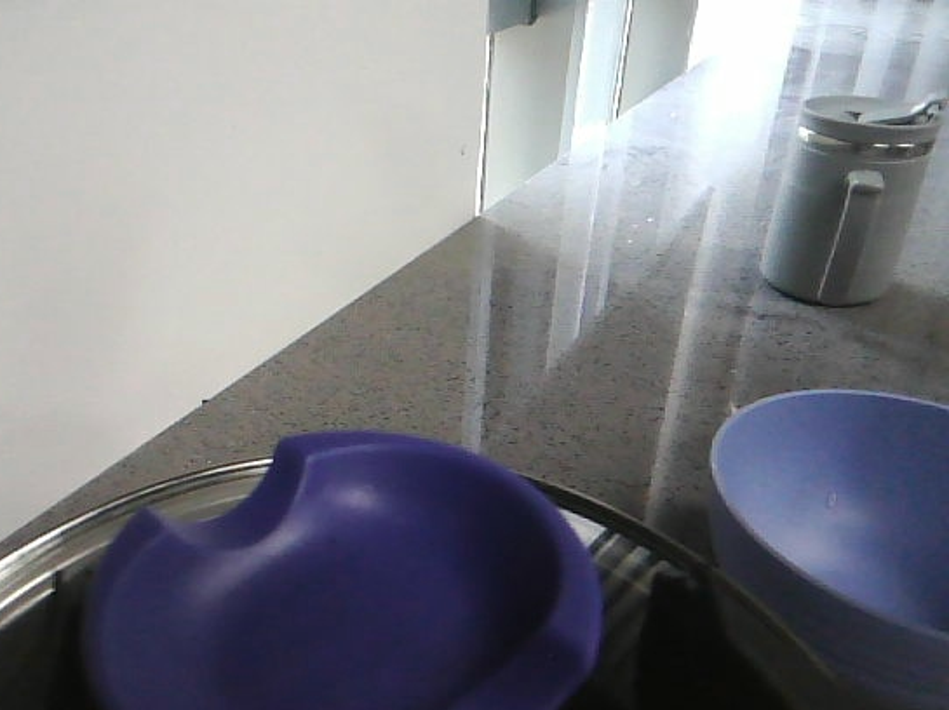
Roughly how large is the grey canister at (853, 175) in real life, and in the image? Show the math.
Real size ≈ 14.2 cm
Opposite edges: (817, 302), (876, 98)
Apparent size = √((876 − 817)² + (302 − 98)²) = 212 px
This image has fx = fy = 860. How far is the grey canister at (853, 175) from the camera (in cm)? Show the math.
Depth = focal length × real size / apparent size = 860 × 14.2 / 212 = 57.6 cm
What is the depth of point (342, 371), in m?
0.514
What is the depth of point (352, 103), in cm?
52.3
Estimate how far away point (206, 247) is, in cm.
44.6
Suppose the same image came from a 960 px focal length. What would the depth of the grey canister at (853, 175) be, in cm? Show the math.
Depth = focal length × real size / apparent size = 960 × 14.2 / 212 = 64.3 cm
